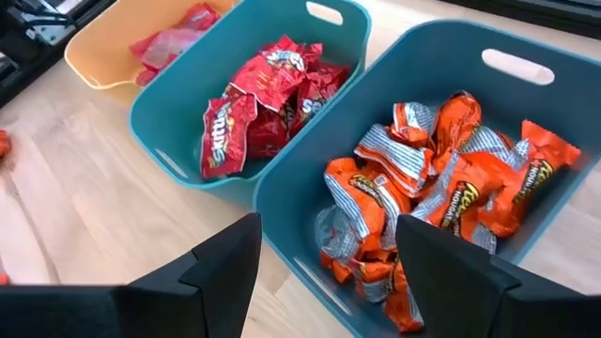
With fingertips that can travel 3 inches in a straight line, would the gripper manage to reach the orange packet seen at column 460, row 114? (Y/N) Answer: N
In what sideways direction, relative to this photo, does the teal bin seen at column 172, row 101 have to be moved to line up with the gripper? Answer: right
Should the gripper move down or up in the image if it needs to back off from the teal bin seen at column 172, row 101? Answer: down
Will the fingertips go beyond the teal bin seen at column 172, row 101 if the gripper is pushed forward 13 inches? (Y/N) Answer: Y
